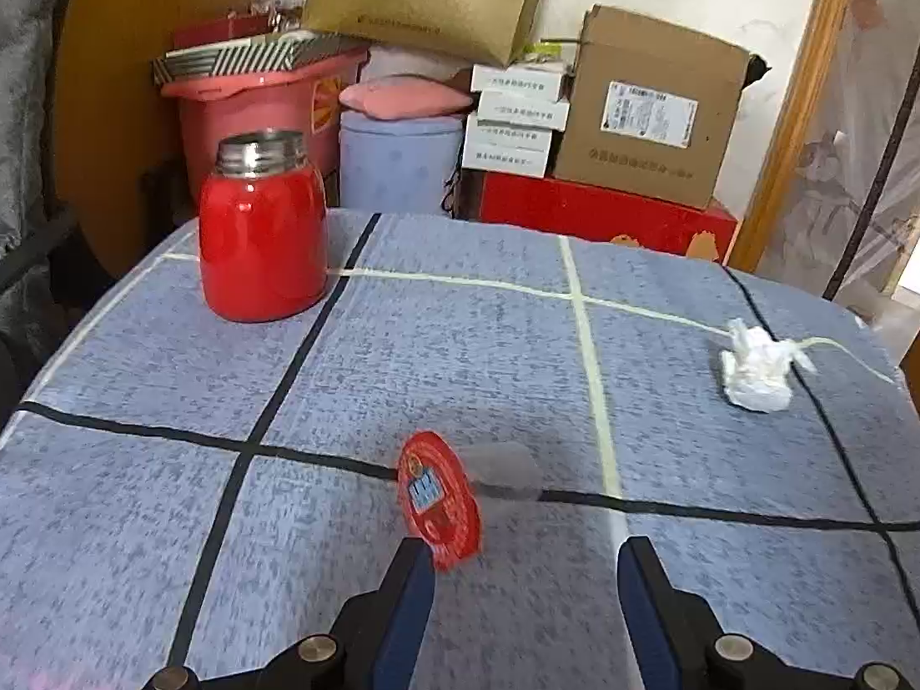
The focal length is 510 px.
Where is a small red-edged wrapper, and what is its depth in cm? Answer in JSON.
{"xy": [440, 508], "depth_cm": 16.6}
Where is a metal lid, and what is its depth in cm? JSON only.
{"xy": [259, 153], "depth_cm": 22.4}
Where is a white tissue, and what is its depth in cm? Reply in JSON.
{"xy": [755, 372], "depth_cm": 26.5}
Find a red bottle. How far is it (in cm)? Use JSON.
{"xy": [264, 203], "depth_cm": 23.1}
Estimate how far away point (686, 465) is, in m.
0.238
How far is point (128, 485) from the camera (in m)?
0.167
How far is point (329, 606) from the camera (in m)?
0.155
